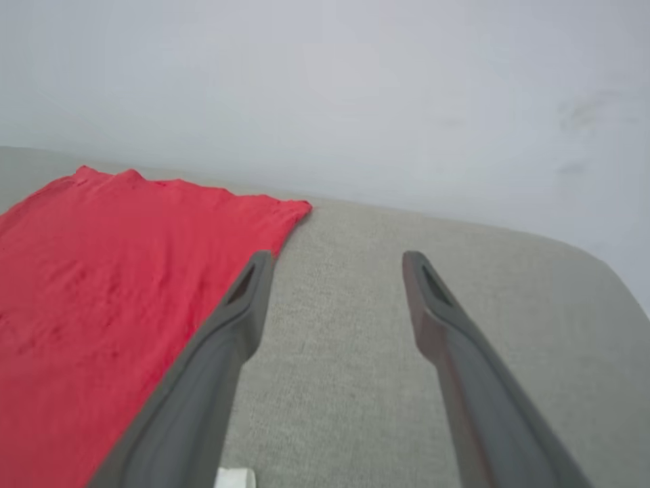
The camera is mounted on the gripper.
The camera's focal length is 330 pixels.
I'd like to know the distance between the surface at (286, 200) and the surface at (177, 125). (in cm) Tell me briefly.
35.5cm or so.
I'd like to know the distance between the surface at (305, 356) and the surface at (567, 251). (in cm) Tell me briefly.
35.0cm or so.
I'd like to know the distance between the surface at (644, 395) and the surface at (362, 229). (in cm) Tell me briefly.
28.7cm or so.
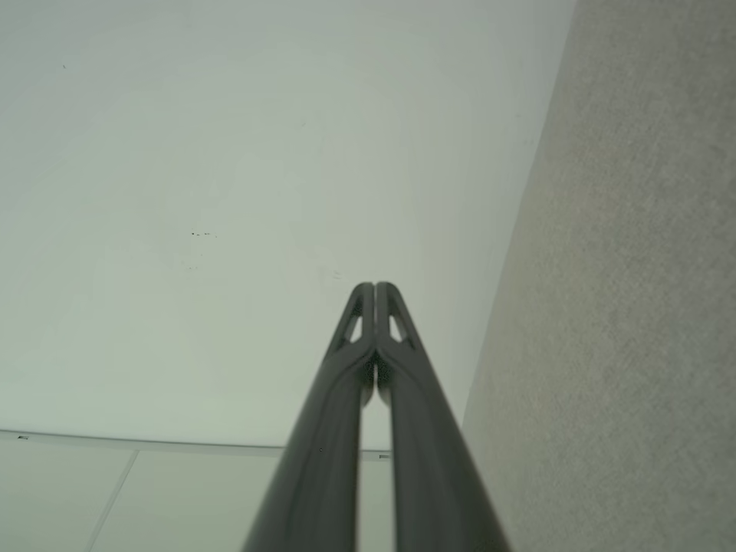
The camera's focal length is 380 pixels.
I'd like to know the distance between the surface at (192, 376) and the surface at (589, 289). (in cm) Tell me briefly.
79.1cm or so.
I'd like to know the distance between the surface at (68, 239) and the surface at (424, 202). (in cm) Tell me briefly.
61.3cm or so.
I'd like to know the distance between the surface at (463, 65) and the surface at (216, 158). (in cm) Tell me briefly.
39.3cm or so.
